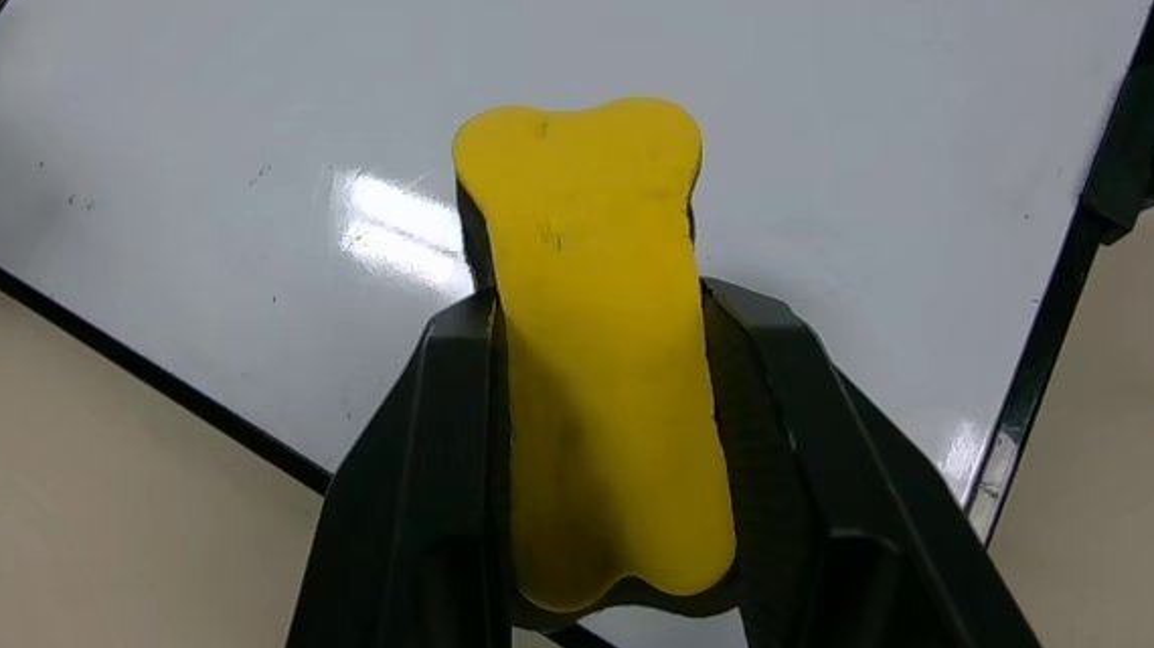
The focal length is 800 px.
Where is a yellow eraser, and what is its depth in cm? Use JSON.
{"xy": [620, 491], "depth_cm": 8.9}
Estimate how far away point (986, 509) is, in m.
0.115
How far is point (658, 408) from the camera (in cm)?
9.2
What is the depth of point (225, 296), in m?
0.156
